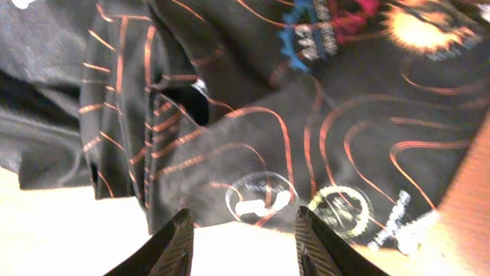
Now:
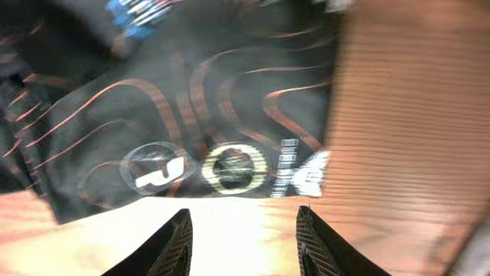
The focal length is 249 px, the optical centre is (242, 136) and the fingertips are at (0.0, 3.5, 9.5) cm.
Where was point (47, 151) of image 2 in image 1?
[166, 163]
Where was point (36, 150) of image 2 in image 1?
[156, 160]
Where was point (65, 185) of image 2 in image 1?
[169, 199]
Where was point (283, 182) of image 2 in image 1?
[386, 235]
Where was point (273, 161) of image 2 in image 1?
[384, 211]
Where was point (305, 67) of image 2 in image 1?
[445, 125]
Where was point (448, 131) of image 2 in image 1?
out of view
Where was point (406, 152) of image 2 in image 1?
out of view
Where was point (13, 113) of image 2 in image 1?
[149, 121]
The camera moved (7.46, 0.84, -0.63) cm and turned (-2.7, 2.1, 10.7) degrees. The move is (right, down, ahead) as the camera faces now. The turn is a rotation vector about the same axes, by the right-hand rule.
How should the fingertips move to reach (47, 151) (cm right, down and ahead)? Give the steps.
In image 1: (166, 163)
Lens distortion: small
Without the rotation = (166, 163) rotated by (2.7, -2.1, -10.7) degrees = (162, 166)
Shift in x = 162 - 47 = 115 px
Pixels from centre = 162 - 242 = -80 px
Depth = (focal length * move right - pixels from centre * move ahead) / shift = (249 * 7.46 - (-80) * (-0.63)) / 115 = (1857.54 - 50.4) / 115 = 1807.14 / 115 = 15.7 cm
Right of the camera = (x - centre x) * depth / focal length = (47 - 242) * 15.7 / 249 = -12.3 cm
Down from the camera = (y - centre y) * depth / focal length = (151 - 136) * 15.7 / 249 = 0.9 cm
From the fingertips = (right, down, depth) - fingertips = (-12.3, 0.9, 15.7) - (0.0, 3.5, 9.5) = (-12.3, -2.6, 6.2) cm
Is that point where the fingertips would close? no
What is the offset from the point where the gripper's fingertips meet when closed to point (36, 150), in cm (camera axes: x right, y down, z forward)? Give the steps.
In image 1: (156, 160)
Lens distortion: small
Without the rotation = (156, 160) rotated by (2.7, -2.1, -10.7) degrees = (151, 165)
Shift in x = 151 - 36 = 115 px
Pixels from centre = 151 - 242 = -91 px
Depth = (focal length * move right - pixels from centre * move ahead) / shift = (249 * 7.46 - (-91) * (-0.63)) / 115 = (1857.54 - 57.33) / 115 = 1800.21 / 115 = 15.7 cm
Right of the camera: about -13.2 cm
Down from the camera: about 0.9 cm
From the fingertips = (right, down, depth) - fingertips = (-13.2, 0.9, 15.7) - (0.0, 3.5, 9.5) = (-13.2, -2.6, 6.2) cm
Is that point where the fingertips would close? no
